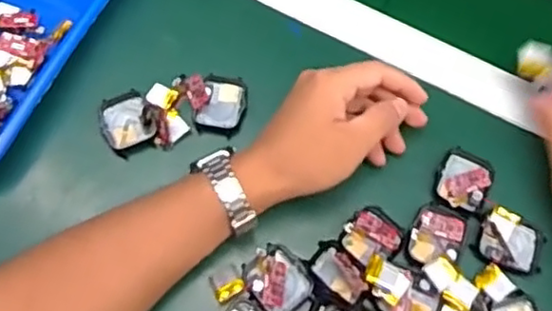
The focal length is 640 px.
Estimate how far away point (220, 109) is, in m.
0.491
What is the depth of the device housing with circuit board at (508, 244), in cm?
45.4
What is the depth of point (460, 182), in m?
0.470
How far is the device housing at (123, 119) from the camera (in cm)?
49.0
